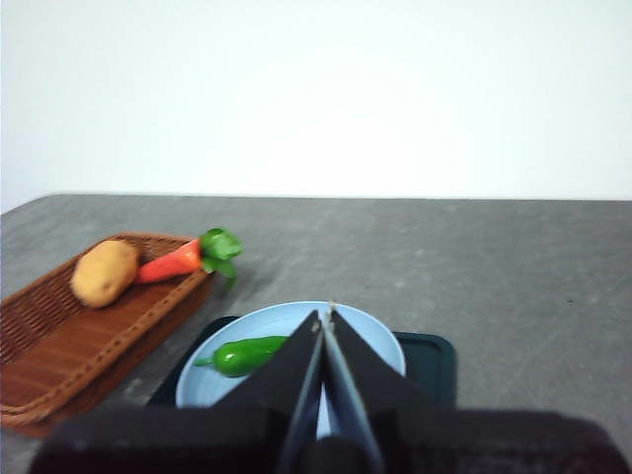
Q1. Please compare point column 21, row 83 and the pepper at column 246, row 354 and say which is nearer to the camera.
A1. The pepper at column 246, row 354.

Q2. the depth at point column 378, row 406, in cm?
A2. ~7.9 cm.

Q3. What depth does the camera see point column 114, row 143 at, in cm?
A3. ~90.4 cm.

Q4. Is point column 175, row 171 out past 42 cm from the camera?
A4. Yes.

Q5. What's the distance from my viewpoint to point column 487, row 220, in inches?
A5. ~26.2 in.

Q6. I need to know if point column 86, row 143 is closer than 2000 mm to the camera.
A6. Yes.

